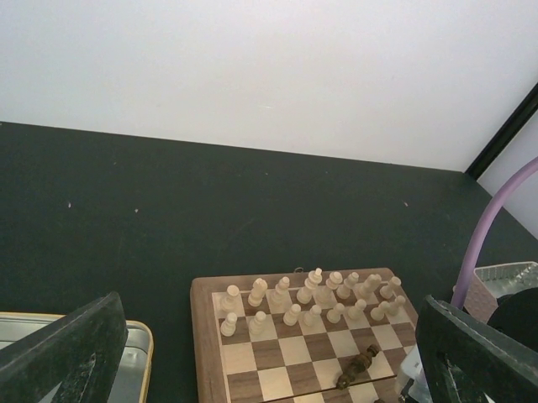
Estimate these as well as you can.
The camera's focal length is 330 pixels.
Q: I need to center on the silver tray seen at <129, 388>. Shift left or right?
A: left
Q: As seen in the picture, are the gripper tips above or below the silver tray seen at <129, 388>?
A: above
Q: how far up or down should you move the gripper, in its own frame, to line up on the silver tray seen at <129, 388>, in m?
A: down by 0.215
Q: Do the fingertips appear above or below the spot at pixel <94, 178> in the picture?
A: below
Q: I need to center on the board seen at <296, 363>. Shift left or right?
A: right
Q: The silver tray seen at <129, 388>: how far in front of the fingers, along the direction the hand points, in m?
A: 0.126
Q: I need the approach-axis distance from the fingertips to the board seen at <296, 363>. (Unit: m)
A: 0.164
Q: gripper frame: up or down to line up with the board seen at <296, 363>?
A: down
